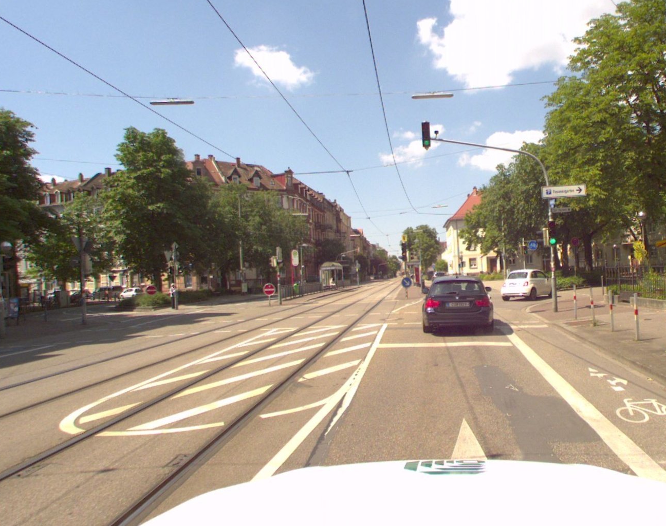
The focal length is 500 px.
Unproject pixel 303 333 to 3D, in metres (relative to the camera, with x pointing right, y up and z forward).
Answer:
(-0.64, -1.85, 13.63)

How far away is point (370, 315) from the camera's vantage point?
18613 millimetres

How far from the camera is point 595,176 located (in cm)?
2114

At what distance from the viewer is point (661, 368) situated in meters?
6.13

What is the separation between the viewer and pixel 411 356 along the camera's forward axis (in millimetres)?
8909

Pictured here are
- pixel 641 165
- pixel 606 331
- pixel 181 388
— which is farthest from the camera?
pixel 641 165

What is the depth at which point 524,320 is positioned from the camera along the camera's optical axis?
14.1 metres

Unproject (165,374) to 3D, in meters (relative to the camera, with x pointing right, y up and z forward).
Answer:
(-2.57, -1.79, 8.78)

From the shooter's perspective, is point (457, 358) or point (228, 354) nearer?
point (457, 358)

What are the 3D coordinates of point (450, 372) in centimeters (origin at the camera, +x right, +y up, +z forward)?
(181, -164, 729)

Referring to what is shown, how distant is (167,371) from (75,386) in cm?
128

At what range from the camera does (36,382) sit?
9.30 metres

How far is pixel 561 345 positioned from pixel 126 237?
1397 inches

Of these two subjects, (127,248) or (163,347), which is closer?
(163,347)

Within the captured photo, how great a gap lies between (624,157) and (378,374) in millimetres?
18305

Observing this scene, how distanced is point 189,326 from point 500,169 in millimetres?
26326

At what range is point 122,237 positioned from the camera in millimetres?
38939

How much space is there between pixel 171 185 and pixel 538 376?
37.1 m

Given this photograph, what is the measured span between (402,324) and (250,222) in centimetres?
4471

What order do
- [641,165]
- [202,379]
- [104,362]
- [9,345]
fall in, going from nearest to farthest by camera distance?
1. [202,379]
2. [104,362]
3. [9,345]
4. [641,165]

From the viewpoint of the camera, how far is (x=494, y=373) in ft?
22.9

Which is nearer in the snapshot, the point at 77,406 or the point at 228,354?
the point at 77,406

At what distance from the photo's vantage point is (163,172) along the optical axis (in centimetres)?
3950
